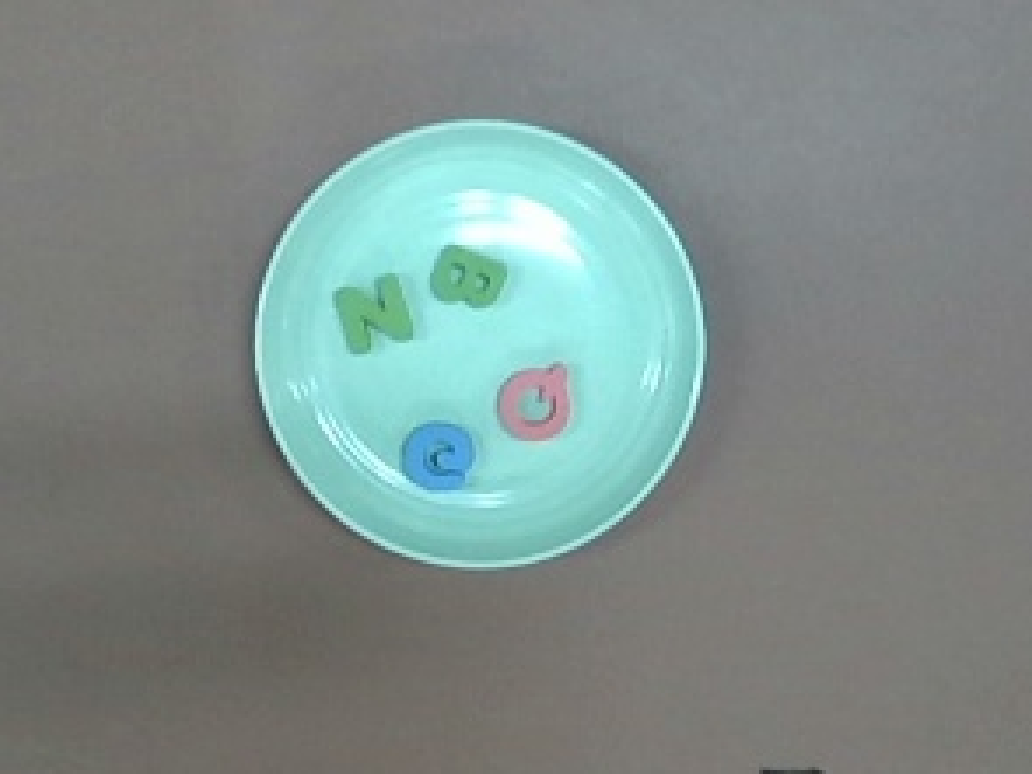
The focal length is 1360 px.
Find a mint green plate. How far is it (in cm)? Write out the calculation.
Pixel: (477, 320)
Endpoints: (257, 343), (704, 343)
Apparent size = 704 - 257 = 447 px
Physical size ~ 19.9 cm
Distance = focal length * physical size / apparent size = 1360 * 19.9 / 447 = 60.5 cm
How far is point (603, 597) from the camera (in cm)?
62.7
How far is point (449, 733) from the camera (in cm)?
63.3
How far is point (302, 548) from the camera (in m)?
0.632
